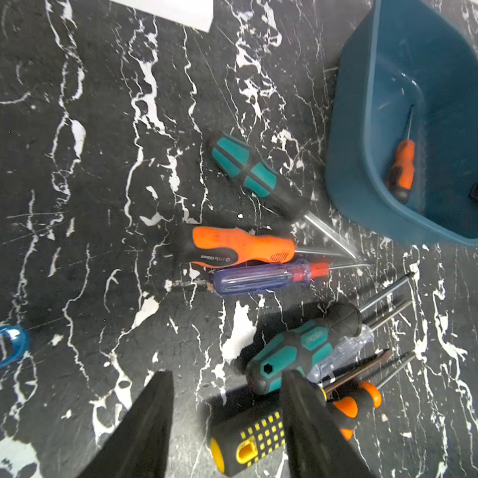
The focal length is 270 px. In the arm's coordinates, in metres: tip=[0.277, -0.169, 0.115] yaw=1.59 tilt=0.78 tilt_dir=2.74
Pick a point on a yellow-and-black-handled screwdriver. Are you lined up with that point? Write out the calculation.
Yellow-and-black-handled screwdriver: pixel (249, 443)
Going straight down, the gripper lands at: (173, 343)
Error right in the picture ≈ 0.046 m
Error up in the picture ≈ -0.056 m
Picture right, in the arm's axes = (cos(yaw), sin(yaw)) = (cos(1.59), sin(1.59)) = (-0.019, 1.000)
Picture up, in the arm's axes = (-sin(yaw), cos(yaw)) = (-1.000, -0.019)
Move = error right × picture right + error up × picture up = 0.046 × (-0.019, 1.000) + (-0.056) × (-1.000, -0.019) = (0.055, 0.047) m
New position = tip + move = (0.277, -0.169) + (0.055, 0.047) = (0.332, -0.122) m
Distance to move = √(0.055² + 0.047²) = 0.072 m
Lined up (within 0.02 m)? 0.072 ≥ 0.02, so no
